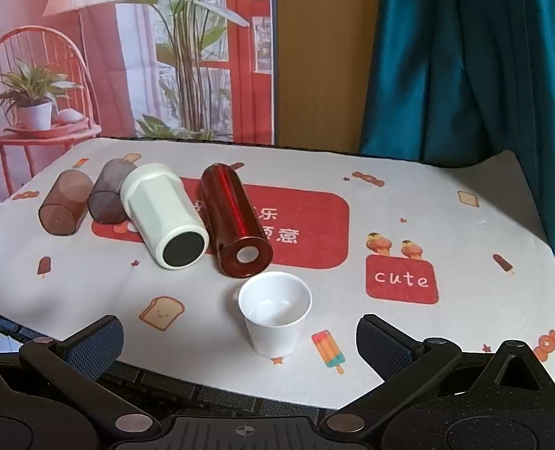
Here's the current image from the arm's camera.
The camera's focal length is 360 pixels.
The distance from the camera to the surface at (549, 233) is 47.1 cm.
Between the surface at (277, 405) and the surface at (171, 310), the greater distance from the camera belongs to the surface at (171, 310).
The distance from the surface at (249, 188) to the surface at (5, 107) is 89.0 cm.
